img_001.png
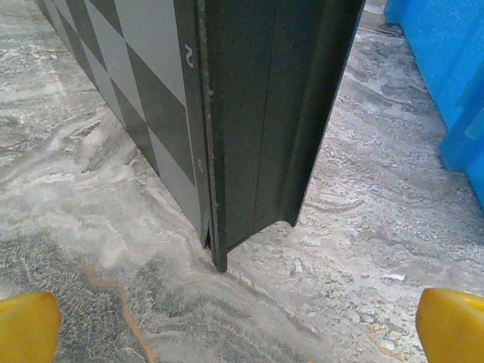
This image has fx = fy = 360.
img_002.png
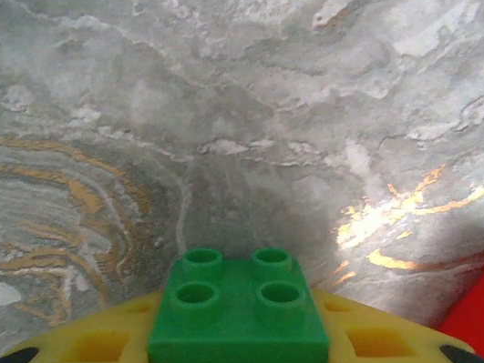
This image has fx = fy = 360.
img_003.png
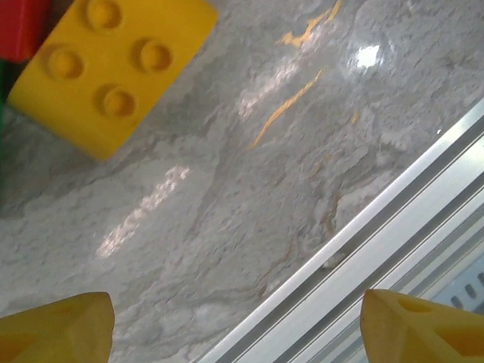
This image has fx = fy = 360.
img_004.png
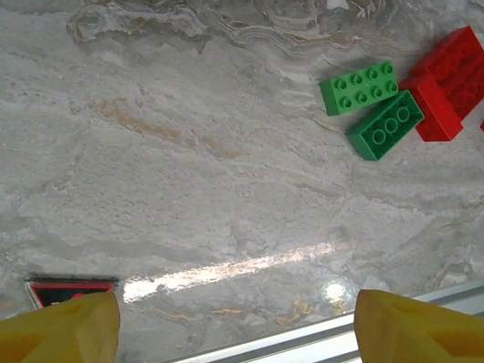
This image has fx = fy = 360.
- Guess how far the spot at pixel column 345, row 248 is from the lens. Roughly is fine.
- It's 34 cm away.
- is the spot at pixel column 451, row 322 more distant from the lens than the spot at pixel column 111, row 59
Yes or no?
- no
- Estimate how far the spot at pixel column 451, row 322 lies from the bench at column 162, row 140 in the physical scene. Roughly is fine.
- Somewhere around 24 cm.
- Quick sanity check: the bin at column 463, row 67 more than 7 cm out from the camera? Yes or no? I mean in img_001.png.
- yes
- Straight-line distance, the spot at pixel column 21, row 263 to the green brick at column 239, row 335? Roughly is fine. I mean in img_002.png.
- About 6 cm.
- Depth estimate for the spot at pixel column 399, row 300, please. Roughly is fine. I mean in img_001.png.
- Close to 15 cm.
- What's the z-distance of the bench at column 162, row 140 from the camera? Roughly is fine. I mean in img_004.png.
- About 28 cm.
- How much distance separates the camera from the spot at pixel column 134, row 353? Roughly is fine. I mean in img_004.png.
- Looks like 29 cm.
